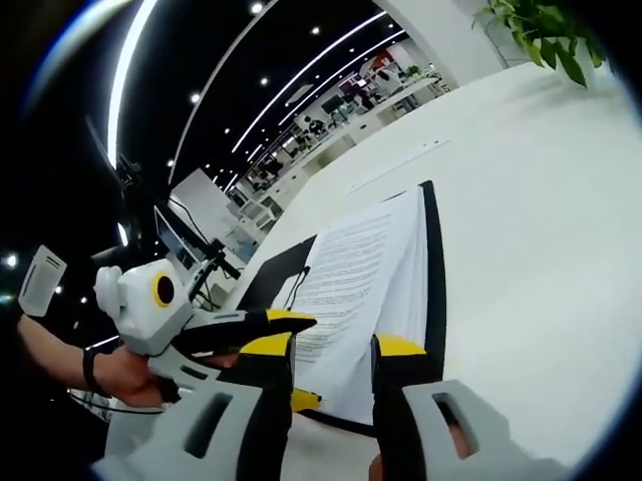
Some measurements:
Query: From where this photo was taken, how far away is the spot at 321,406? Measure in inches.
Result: 5.4 in
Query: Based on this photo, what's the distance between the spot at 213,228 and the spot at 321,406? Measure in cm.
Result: 458.0 cm
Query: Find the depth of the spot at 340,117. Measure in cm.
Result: 505.3 cm
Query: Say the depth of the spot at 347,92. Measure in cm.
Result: 398.8 cm
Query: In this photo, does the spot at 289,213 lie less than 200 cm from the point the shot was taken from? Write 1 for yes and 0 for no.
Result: 1
